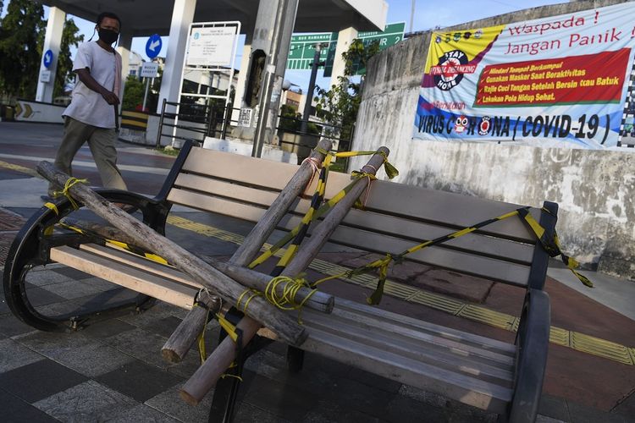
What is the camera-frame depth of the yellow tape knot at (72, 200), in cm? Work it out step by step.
Opposite edges: (85, 179), (70, 202)
Real size across the view: about 12.7 cm
Size in the image = sqrt((85 - 70)^2 + (202 - 179)^2) = 27 px
Focal length: about 510 px
Distance from the camera = focal length * real size / size in the image = 510 * 12.7 / 27 = 239.9 cm
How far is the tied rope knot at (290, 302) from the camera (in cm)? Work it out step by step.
Opposite edges: (273, 277), (302, 323)
Real size across the view: about 17.4 cm
Size in the image = sqrt((302 - 273)^2 + (323 - 277)^2) = 54 px
Distance from the camera = focal length * real size / size in the image = 510 * 17.4 / 54 = 164.3 cm
